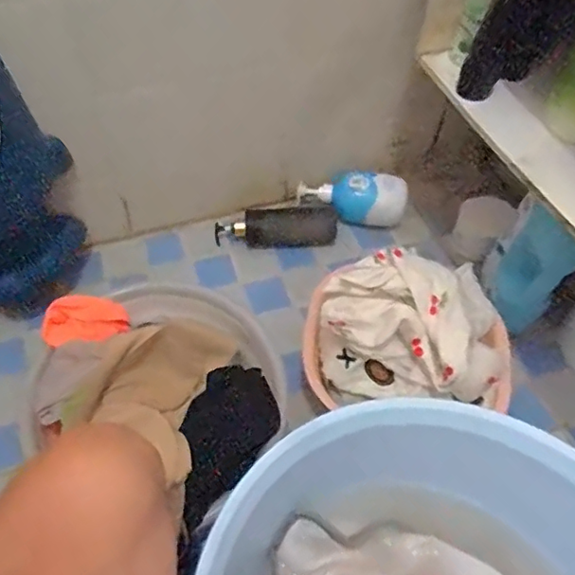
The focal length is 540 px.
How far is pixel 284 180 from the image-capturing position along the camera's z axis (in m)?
1.059

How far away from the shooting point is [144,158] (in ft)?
2.976

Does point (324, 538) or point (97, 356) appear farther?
point (97, 356)

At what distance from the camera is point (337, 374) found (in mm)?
769

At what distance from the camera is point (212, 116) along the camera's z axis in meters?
0.926

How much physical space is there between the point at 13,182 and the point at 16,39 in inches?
9.85

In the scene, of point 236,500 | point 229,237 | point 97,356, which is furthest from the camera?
point 229,237

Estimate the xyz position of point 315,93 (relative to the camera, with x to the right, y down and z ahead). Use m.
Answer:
(0.049, -0.356, 0.988)

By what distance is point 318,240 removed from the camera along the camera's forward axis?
1039 millimetres

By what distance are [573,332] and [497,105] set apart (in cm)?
38.0

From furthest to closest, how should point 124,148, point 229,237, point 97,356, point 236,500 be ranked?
1. point 229,237
2. point 124,148
3. point 97,356
4. point 236,500

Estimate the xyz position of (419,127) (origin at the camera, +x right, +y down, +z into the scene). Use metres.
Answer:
(0.248, -0.308, 1.062)

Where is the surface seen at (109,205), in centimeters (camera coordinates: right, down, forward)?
(-31.9, -14.8, 92.6)

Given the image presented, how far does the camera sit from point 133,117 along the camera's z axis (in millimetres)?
839

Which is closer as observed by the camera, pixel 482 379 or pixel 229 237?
pixel 482 379

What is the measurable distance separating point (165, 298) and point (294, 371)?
9.10 inches

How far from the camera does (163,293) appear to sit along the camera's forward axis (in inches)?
32.35

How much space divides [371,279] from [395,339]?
0.268 feet

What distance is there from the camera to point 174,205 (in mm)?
992

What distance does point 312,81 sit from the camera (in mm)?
976

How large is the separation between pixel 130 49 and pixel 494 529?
74.1cm

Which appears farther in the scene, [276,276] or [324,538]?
[276,276]

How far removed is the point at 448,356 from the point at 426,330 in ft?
0.130
